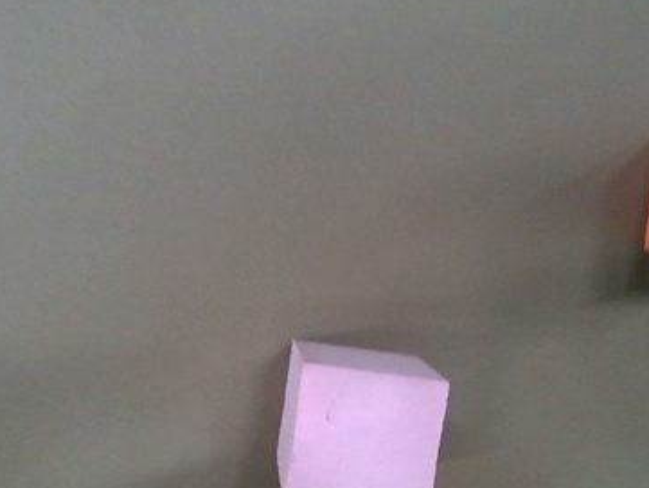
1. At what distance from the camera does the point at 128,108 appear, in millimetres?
303mm
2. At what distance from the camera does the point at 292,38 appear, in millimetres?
308mm
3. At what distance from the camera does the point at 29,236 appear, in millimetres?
306mm
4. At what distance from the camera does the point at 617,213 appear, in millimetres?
349mm
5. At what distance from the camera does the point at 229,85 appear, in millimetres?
308mm
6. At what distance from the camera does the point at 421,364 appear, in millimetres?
313mm
